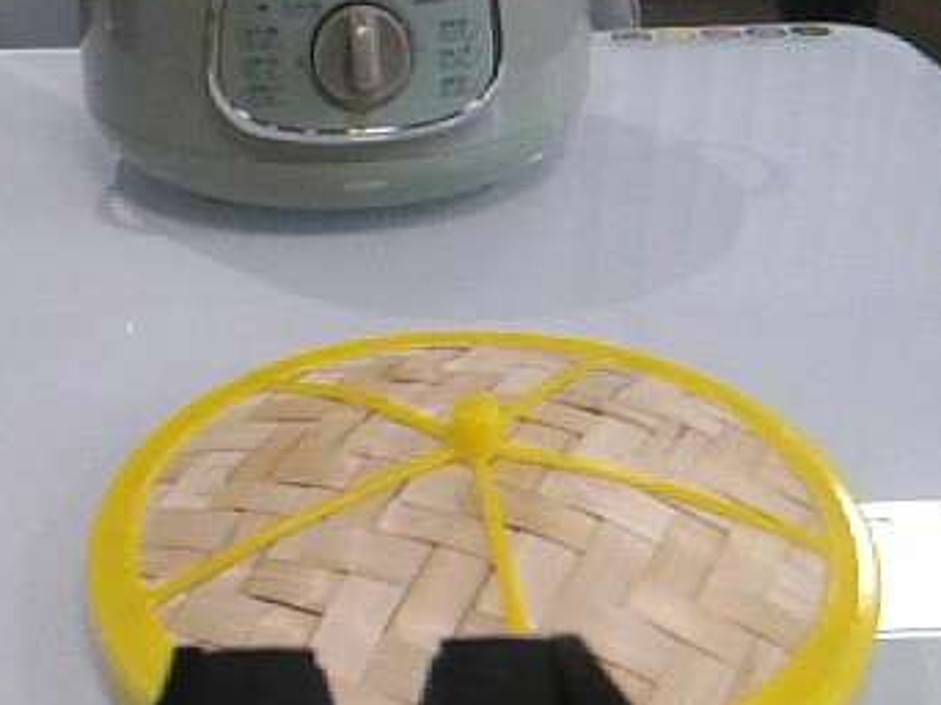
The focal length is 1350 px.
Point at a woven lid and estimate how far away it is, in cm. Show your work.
Pixel: (370, 502)
Opposite edges: (102, 643), (861, 528)
Size in pixels = sqrt((861 - 102)^2 + (643 - 528)^2) = 768 px
Physical size ≈ 21.0 cm
Distance from the camera = focal length * physical size / size in pixels = 1350 * 21.0 / 768 = 36.9 cm
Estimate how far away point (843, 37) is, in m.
0.861
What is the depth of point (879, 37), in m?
0.861
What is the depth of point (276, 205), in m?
0.597
